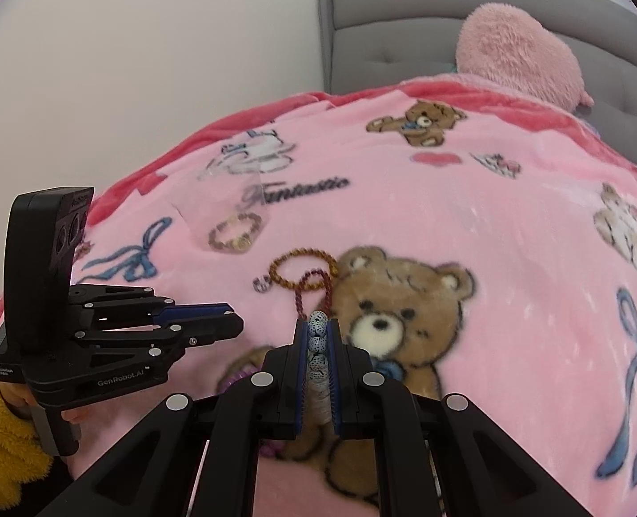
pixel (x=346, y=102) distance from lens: 0.700 m
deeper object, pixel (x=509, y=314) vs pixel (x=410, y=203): Pixel (x=410, y=203)
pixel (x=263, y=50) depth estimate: 0.814 m
